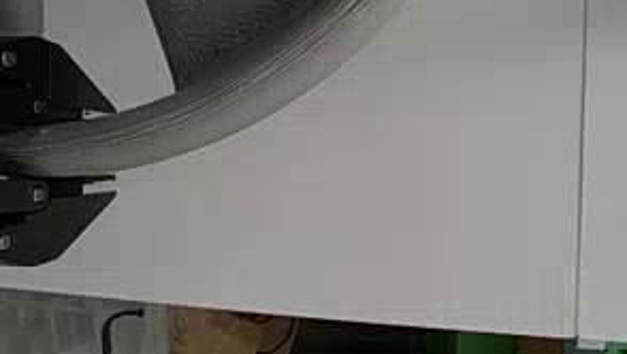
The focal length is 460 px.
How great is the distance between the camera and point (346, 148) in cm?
37.5

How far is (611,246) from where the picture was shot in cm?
35.0

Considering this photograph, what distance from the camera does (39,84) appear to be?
0.368 ft

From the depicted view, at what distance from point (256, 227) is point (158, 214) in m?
0.091

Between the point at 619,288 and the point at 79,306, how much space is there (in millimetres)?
804

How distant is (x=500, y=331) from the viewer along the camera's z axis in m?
0.367

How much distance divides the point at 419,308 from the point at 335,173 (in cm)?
12.6

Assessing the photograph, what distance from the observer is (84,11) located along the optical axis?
408 millimetres

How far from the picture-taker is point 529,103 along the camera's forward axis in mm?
351

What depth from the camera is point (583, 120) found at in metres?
0.346

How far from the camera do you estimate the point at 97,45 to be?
0.408m

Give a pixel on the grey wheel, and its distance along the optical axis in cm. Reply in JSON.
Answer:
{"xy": [242, 101], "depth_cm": 11.0}

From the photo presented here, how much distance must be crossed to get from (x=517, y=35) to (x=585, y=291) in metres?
0.201

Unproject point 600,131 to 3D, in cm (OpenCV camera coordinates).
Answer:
(21.4, -3.4, 34.5)

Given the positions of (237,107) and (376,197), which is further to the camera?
(376,197)

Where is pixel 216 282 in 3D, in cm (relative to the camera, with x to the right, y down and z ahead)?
(-8.4, 9.1, 40.1)

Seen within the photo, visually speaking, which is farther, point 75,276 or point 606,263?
point 75,276

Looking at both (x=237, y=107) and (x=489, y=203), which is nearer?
(x=237, y=107)
